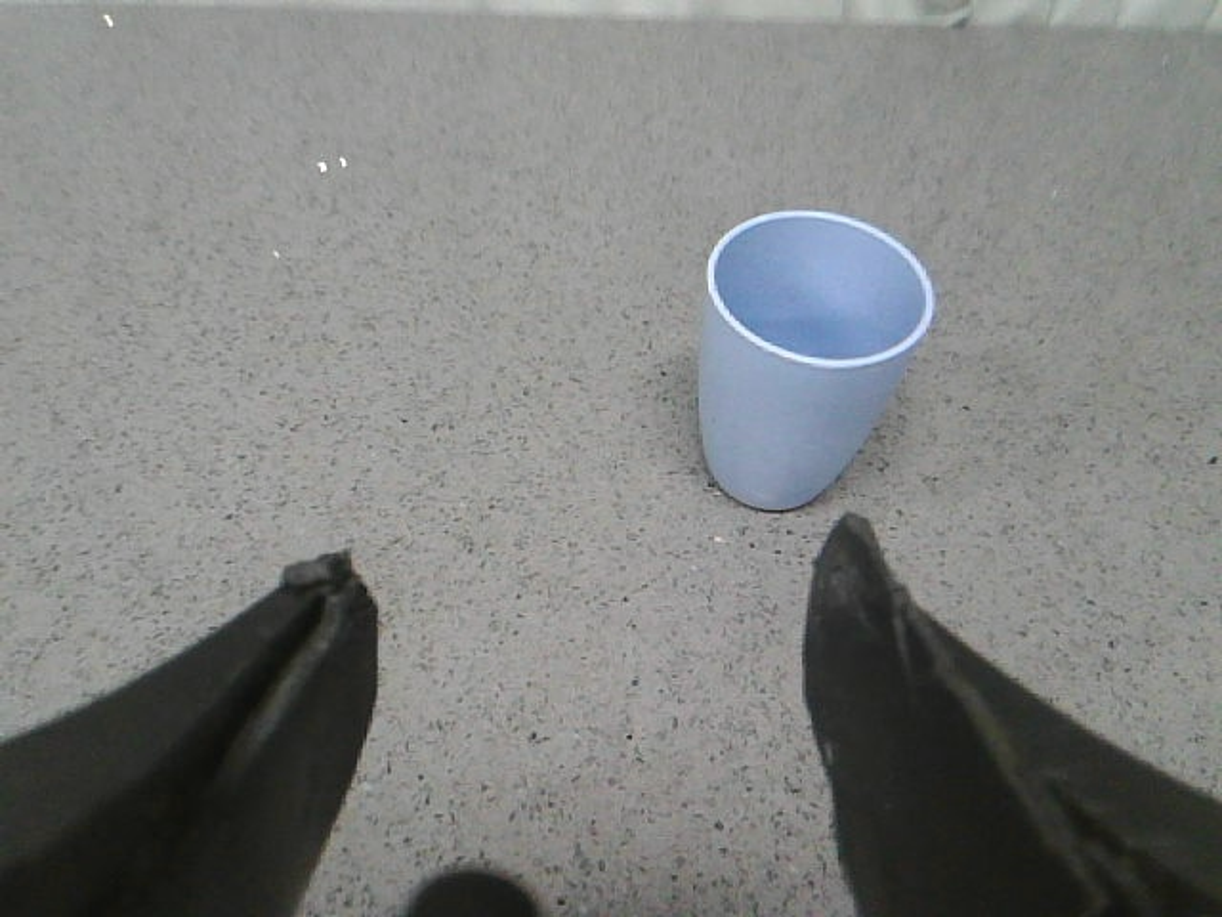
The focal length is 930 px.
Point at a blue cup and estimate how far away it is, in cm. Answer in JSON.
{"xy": [821, 304], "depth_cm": 37.6}
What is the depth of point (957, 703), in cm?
8.3
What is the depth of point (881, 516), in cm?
39.2
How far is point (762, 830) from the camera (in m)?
0.31
